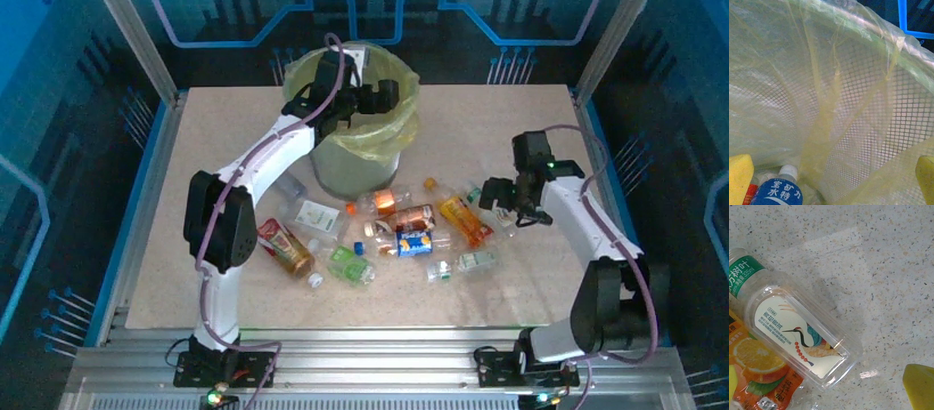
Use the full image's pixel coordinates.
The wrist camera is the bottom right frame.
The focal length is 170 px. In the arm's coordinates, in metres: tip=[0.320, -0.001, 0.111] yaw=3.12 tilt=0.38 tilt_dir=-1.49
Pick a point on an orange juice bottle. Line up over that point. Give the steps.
Orange juice bottle: at (743, 362)
Where the gripper would land: (820, 349)
Offset right in the image ≈ -0.067 m
Offset up in the image ≈ -0.012 m
Image right, in the arm's axes = (cos(yaw), sin(yaw)) = (cos(3.12), sin(3.12)) = (-1.000, 0.022)
Image up, in the arm's axes = (-sin(yaw), cos(yaw)) = (-0.022, -1.000)
Move = offset right · image right + offset up · image up = -0.067 · (-1.000, 0.022) + (-0.012) · (-0.022, -1.000) = (0.067, 0.011) m
New position = tip + move = (0.320, -0.001) + (0.067, 0.011) = (0.387, 0.010) m
Distance to move = √(0.067² + 0.011²) = 0.068 m
Lined up before moving (within 0.02 m)? 0.068 ≥ 0.02, so no
